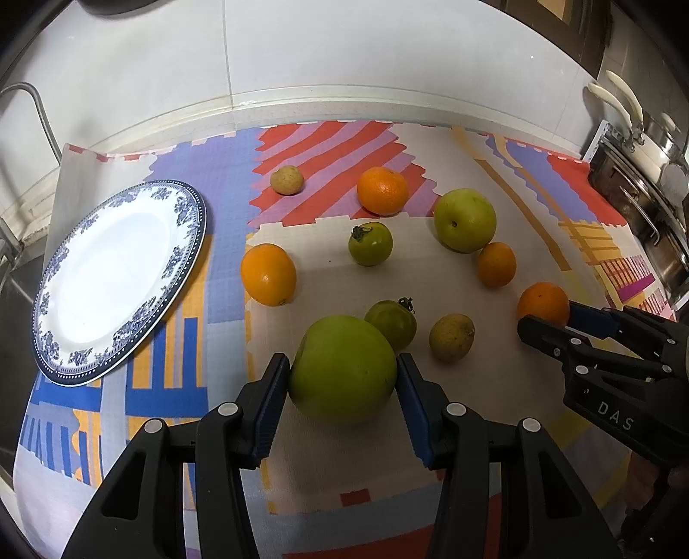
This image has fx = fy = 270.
Q: Assess: is the large green fruit at (343, 377) too wide for a finger spread of 83 millimeters? Answer yes or no.
A: No
Q: To bring the colourful patterned cloth at (194, 361) to the large green fruit at (343, 377), should the robot move it toward the left or the right side of the image?
A: right
Q: The large green fruit at (343, 377) is the target. Which way does the blue-rimmed white plate at (125, 276) have to move in the image to reach it, right or left?
A: right
Q: To place the blue-rimmed white plate at (125, 276) at the colourful patterned cloth at (194, 361), would a person move it down or up in the picture?
A: down
Q: To land on the large green fruit at (343, 377), should the blue-rimmed white plate at (125, 276) move up or down on screen?
A: down
Q: Which is it for the colourful patterned cloth at (194, 361) to reach the large green fruit at (343, 377): farther from the camera, or closer to it?
A: closer
Q: From where the camera sits, is the blue-rimmed white plate at (125, 276) closer or farther than the large green fruit at (343, 377)?
A: farther
